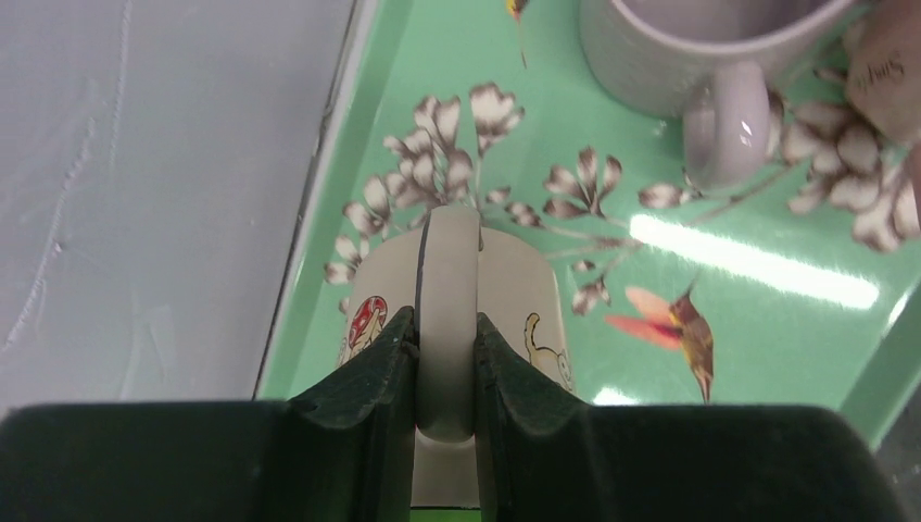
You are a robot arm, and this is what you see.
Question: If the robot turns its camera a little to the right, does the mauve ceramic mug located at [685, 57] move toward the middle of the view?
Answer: Yes.

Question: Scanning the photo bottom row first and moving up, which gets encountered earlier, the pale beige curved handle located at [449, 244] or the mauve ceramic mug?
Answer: The pale beige curved handle.

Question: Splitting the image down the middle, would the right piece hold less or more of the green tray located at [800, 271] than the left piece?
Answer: More.

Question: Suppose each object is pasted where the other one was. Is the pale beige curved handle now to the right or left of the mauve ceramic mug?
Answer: Right.

